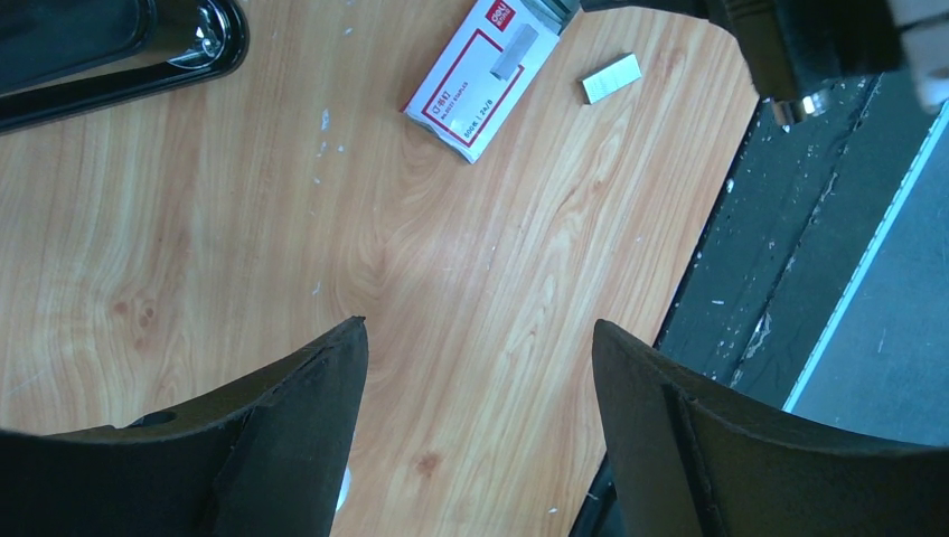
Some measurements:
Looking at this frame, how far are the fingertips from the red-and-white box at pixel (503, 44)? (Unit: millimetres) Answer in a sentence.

It measures 131 millimeters.

